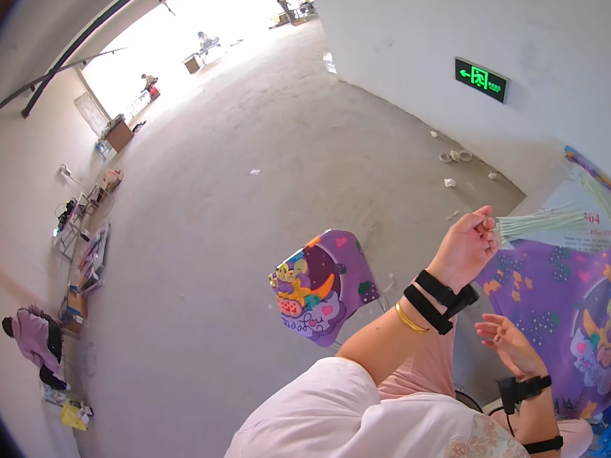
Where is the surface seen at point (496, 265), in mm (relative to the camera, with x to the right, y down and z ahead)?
(541, 108, 594)

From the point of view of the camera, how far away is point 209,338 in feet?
4.504

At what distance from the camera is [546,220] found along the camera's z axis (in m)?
0.571

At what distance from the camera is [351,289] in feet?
2.453

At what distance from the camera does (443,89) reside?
1.276 m

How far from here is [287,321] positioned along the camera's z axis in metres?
0.774

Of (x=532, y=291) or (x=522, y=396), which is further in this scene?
(x=532, y=291)

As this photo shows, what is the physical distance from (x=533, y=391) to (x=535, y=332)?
30.1 cm

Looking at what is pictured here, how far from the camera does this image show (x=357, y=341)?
0.360 meters

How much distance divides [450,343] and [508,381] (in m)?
0.184

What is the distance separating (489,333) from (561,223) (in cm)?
54.1

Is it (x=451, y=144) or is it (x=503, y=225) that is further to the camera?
(x=451, y=144)

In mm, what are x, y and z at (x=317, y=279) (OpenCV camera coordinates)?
(36, 158, 813)

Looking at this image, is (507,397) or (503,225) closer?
(507,397)

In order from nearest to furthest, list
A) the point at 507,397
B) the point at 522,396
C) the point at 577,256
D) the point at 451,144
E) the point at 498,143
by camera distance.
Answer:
the point at 522,396
the point at 507,397
the point at 577,256
the point at 498,143
the point at 451,144

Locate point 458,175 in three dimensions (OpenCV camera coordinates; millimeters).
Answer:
(864, -313, 1289)

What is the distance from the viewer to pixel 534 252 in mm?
542

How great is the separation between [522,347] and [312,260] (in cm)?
66.2

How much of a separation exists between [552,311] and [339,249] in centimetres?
70.1

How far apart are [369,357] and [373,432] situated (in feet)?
0.636

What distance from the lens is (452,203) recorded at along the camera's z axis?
124.8cm

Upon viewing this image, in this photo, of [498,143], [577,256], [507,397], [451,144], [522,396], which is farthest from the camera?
[451,144]

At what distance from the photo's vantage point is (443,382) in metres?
0.433
